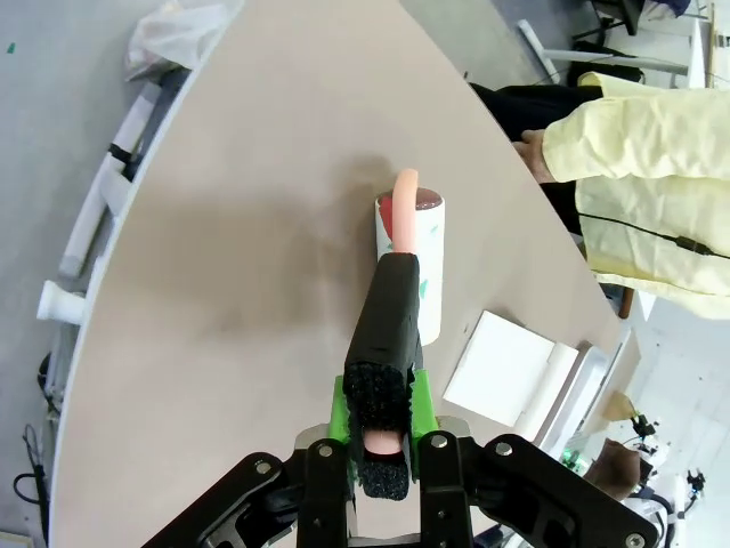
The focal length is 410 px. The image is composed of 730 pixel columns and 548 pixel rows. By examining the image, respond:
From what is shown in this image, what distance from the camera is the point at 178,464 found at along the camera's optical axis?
0.23 meters

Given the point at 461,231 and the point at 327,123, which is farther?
the point at 461,231

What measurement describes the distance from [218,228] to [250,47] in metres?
0.10

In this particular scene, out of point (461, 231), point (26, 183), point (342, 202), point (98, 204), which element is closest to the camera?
point (342, 202)

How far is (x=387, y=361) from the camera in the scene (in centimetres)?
12.7

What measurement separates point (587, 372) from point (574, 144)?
0.61 m

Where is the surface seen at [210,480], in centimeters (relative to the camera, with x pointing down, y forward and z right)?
(13.1, 25.6, -11.6)

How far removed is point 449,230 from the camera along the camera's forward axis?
0.33 m

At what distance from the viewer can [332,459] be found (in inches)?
4.02

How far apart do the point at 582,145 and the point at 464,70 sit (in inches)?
50.63

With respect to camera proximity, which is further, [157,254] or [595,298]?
[595,298]

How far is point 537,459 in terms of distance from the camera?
3.87 inches

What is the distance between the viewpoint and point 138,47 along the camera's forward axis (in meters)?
0.69

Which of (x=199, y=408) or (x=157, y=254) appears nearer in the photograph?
(x=157, y=254)

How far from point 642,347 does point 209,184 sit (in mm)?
4063

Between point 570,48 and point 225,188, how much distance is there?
8.916ft

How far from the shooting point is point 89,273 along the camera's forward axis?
0.86m

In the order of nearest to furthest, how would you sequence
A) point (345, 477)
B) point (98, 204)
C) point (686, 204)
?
point (345, 477), point (686, 204), point (98, 204)

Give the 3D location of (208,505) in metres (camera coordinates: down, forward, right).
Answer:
(0.051, 0.086, -0.040)

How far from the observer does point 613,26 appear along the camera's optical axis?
1951 mm

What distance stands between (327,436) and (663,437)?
3.97 meters

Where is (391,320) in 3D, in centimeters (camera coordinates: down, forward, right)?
(0.9, 14.8, 0.7)

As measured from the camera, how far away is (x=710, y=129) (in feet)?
1.19
